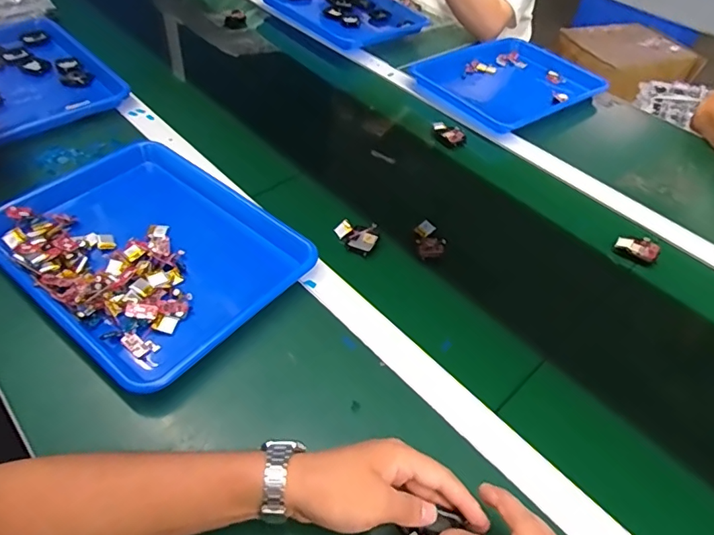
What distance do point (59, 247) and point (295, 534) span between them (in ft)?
1.312

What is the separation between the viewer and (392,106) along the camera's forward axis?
1.148 meters

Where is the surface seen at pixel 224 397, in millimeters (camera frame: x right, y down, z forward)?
(-127, 125, 474)

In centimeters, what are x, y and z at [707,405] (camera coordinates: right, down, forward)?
(75.5, 29.7, 106.7)

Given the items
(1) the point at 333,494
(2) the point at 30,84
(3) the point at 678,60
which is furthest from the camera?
(3) the point at 678,60

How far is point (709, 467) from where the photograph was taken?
1.046 m

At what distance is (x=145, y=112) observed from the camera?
761mm

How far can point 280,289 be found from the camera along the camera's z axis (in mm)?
527

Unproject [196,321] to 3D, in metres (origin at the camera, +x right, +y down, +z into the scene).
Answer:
(-0.171, 0.058, 0.524)

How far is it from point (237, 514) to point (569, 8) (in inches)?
104.98

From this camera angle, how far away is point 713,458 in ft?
3.431

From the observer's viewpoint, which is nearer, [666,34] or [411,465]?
[411,465]

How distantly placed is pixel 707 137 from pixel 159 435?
3.118 ft

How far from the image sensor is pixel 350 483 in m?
0.335

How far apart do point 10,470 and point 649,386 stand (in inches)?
47.96

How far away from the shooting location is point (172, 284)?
0.538m

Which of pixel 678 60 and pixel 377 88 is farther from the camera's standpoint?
pixel 678 60

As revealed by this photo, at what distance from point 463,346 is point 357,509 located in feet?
0.783

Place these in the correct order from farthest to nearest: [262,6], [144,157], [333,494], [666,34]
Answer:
[666,34], [262,6], [144,157], [333,494]

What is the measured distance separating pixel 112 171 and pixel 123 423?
339 mm

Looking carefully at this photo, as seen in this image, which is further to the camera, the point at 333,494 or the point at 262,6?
the point at 262,6

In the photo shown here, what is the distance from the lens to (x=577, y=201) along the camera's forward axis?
0.817m

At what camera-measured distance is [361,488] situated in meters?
0.333
